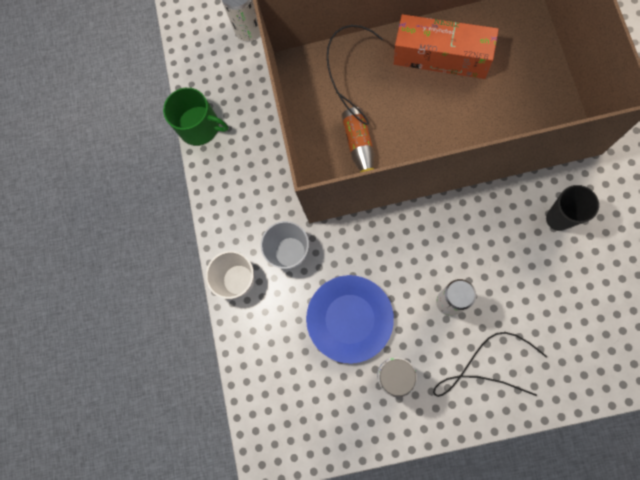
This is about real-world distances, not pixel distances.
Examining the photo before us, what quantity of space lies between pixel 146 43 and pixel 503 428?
5.791ft

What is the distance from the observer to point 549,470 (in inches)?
63.55

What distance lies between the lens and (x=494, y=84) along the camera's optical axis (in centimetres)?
115.5

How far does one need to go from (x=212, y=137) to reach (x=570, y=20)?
0.76 metres

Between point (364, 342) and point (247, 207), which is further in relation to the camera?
point (247, 207)

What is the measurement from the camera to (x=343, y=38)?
1208mm

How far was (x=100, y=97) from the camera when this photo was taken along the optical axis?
200.6 cm

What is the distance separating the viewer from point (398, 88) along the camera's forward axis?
1.17 meters

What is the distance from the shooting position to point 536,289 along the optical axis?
1062mm

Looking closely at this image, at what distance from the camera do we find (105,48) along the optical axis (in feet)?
6.72

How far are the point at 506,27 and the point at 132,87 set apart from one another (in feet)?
4.44

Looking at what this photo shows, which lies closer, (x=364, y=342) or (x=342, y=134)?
(x=364, y=342)

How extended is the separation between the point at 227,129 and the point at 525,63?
63.4 centimetres

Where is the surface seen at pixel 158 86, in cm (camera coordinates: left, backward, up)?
(57.9, -199.4, 55.0)

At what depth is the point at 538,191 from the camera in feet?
3.62

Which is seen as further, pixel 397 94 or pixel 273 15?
pixel 397 94

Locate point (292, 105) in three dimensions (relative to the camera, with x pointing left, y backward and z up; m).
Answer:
(0.059, -1.185, 0.287)
